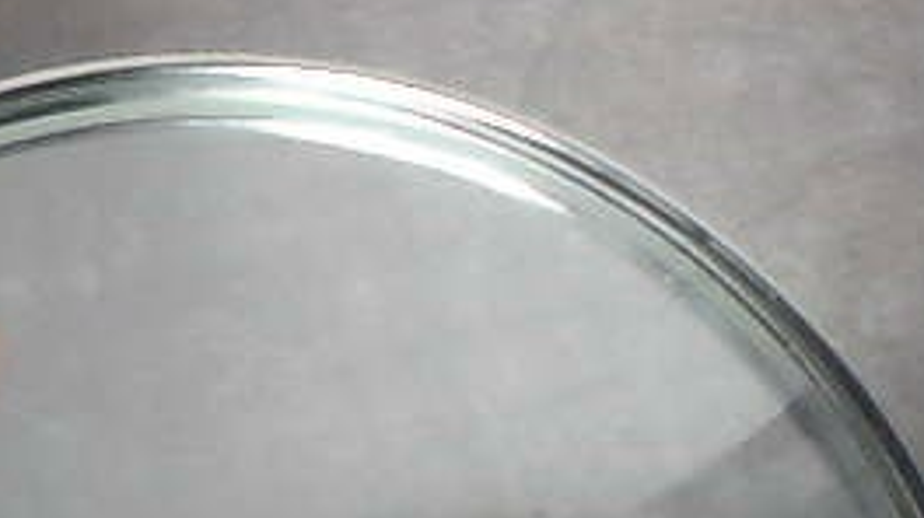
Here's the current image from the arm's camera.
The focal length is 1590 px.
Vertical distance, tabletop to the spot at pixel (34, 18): 0.0 cm.
